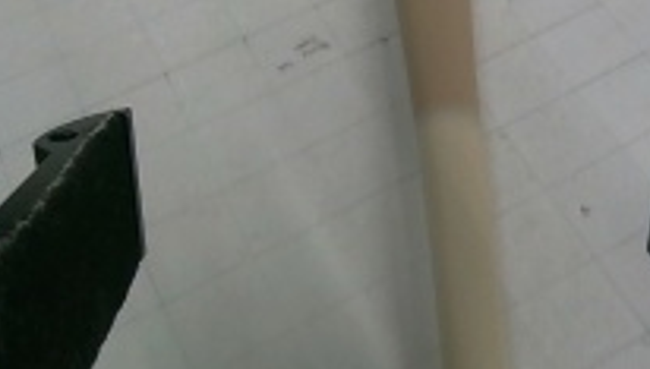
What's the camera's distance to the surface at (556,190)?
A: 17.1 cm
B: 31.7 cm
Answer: A
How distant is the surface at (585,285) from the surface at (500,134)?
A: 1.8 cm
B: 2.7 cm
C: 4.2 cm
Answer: C
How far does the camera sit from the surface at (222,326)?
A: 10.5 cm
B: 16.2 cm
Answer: B
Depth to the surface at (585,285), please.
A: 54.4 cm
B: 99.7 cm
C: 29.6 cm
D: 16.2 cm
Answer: D
